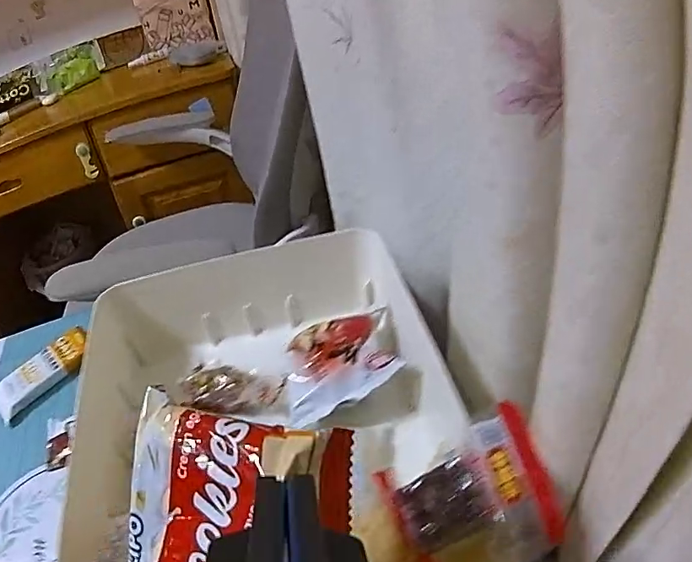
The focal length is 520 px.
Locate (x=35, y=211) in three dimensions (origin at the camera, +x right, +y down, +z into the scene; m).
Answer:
(-1.048, -0.273, 1.534)

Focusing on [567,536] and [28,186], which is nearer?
[567,536]

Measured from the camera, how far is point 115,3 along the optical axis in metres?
1.303

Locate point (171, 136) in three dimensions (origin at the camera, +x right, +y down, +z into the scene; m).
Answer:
(-0.356, -0.314, 1.018)

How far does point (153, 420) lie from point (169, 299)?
30.5cm

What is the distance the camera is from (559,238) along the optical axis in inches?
7.58

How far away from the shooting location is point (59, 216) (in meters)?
1.574

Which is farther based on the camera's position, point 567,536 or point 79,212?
point 79,212

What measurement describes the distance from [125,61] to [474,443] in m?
1.524

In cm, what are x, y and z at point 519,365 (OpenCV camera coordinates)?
(11.4, 5.2, 32.1)

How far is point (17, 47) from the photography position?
4.162 ft

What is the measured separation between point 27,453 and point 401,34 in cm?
47.8

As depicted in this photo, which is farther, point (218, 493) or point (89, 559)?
point (89, 559)

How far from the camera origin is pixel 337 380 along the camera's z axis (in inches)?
14.37

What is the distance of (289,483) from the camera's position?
0.111 m

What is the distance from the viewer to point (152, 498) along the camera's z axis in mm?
138

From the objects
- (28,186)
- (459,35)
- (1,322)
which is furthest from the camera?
(1,322)

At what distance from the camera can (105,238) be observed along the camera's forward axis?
1.639 meters

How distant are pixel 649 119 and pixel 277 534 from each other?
0.513ft

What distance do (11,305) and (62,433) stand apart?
1220 millimetres

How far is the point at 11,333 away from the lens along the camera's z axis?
1303 millimetres

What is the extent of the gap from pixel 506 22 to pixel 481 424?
8.08 inches

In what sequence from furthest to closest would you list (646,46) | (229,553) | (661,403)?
(661,403) > (646,46) > (229,553)
